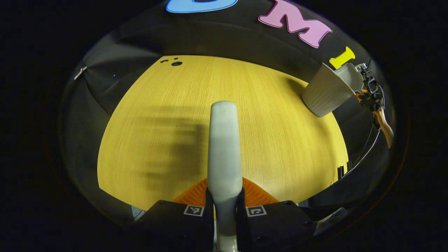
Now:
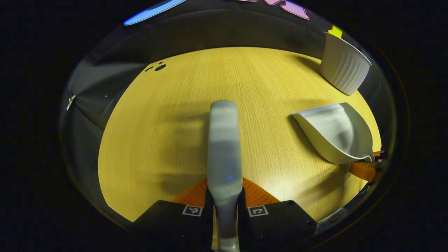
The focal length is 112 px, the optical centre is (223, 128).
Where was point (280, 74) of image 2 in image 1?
[269, 92]
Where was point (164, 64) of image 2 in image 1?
[180, 61]
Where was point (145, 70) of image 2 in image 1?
[159, 61]
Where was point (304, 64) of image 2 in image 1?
[290, 86]
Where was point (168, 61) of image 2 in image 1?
[183, 59]
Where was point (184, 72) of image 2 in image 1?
[200, 75]
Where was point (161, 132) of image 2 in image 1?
[185, 118]
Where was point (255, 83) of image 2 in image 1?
[251, 97]
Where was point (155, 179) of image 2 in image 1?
[178, 151]
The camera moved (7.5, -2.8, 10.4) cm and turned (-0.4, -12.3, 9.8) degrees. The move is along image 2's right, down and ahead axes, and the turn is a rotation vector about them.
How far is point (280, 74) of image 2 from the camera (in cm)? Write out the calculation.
Same point in image 1: (269, 92)
Lens distortion: too large to triangulate
Estimated depth ≈ 24.4 cm
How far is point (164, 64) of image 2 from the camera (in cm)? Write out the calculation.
Same point in image 1: (180, 61)
Lens distortion: too large to triangulate
Estimated depth ≈ 35.1 cm
